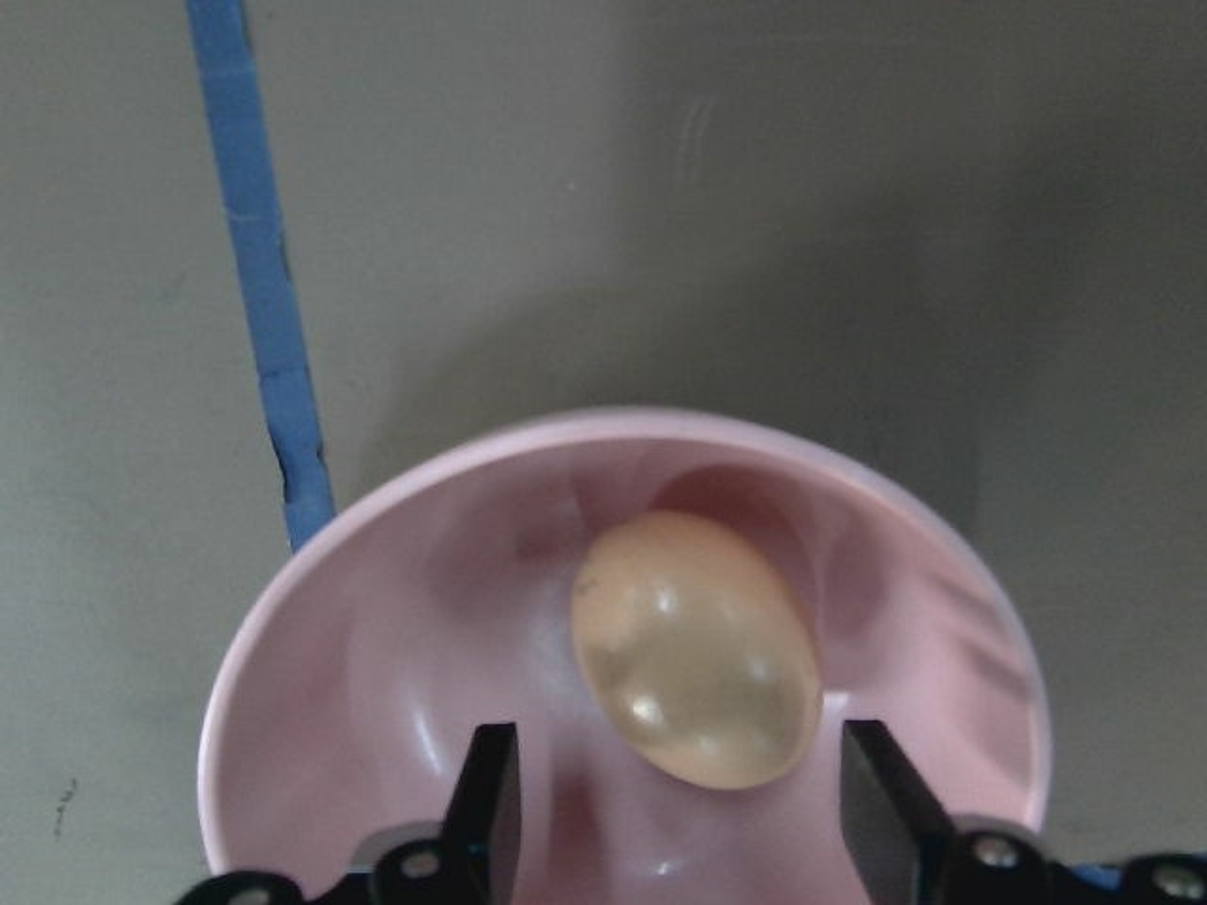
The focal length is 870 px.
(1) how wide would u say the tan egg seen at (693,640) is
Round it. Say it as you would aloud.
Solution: four centimetres
